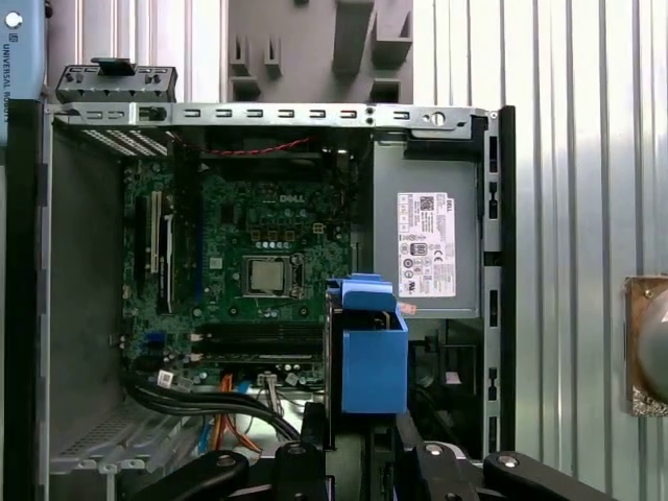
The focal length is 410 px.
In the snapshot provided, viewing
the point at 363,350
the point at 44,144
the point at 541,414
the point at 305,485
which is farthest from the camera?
the point at 541,414

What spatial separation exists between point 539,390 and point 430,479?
44.4 centimetres

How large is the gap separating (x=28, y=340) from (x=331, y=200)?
289 mm

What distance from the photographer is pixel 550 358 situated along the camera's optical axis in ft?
1.538

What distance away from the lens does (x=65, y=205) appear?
338 mm

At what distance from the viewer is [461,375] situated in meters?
0.307

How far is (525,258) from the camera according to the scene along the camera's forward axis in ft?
1.541

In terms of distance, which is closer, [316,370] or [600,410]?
[316,370]

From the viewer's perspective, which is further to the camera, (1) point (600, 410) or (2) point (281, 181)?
(1) point (600, 410)

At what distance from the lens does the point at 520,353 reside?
468mm

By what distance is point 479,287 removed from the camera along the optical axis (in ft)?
1.000

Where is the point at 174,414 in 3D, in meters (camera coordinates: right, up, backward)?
(-0.142, -0.142, -0.365)

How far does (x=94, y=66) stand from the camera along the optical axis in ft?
1.100

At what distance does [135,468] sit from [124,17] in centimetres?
46.1

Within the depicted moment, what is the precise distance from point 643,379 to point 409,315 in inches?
13.62

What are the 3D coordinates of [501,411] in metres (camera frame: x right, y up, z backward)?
(0.120, -0.112, -0.295)

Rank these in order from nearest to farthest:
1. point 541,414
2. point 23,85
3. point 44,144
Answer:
point 44,144 → point 23,85 → point 541,414

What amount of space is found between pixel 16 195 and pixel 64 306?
0.101 metres

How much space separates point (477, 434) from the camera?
0.307 meters

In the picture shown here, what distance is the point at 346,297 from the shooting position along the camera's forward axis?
128mm

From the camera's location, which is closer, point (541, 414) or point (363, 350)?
point (363, 350)

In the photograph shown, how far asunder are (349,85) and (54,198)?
1.019ft

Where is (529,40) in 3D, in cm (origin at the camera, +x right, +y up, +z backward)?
(22.6, 25.0, -47.4)
